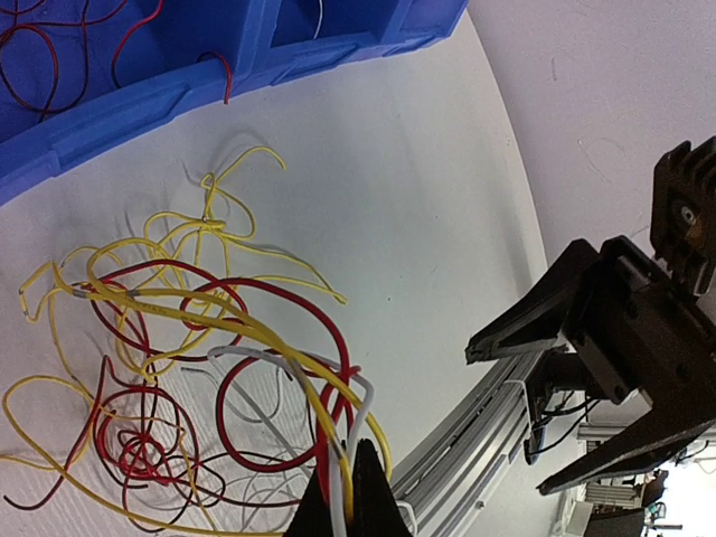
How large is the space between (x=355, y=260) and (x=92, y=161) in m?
0.203

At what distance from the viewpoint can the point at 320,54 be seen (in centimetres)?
23.2

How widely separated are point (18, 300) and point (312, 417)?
0.656ft

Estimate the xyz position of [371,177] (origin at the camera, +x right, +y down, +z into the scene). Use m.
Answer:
(0.022, -0.075, 0.331)

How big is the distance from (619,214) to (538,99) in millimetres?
260

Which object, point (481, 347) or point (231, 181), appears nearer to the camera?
point (481, 347)

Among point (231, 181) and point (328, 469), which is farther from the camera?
point (231, 181)

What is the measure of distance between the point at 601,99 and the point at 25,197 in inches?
30.38

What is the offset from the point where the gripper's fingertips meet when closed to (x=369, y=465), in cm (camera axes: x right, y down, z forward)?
(0.5, -0.7, -1.5)

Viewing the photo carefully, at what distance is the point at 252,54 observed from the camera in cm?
17.5

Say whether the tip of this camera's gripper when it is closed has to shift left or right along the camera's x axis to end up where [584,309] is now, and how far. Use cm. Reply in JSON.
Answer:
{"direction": "right", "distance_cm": 13.0}

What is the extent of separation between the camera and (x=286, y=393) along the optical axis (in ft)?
0.795

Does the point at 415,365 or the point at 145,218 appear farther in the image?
the point at 415,365

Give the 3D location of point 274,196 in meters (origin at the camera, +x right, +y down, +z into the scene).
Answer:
(-0.050, -0.046, 0.258)

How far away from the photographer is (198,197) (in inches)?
8.61

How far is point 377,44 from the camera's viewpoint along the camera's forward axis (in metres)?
0.273

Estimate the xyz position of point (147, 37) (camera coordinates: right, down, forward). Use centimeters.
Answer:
(-13.0, -14.6, 19.4)

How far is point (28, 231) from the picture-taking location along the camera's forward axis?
147 mm

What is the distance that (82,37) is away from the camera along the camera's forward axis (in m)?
0.165

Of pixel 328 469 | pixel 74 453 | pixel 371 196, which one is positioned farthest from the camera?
pixel 371 196

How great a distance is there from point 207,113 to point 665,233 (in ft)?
0.853

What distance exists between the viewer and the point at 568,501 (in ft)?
1.959

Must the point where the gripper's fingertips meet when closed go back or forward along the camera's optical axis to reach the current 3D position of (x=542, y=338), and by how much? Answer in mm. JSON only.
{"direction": "forward", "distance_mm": 88}

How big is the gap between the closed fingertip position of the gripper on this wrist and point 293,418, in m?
0.162

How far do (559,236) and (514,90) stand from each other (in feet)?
0.971

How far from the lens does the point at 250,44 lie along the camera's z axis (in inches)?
6.61

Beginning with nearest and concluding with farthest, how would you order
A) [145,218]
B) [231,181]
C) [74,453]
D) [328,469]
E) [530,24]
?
[328,469] < [74,453] < [145,218] < [231,181] < [530,24]
